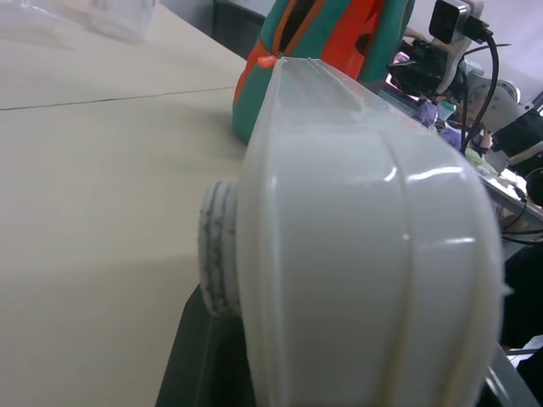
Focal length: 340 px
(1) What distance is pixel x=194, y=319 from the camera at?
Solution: 6.5cm.
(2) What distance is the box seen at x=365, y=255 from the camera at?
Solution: 5.2cm.
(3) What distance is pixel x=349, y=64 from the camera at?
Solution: 29.6cm.
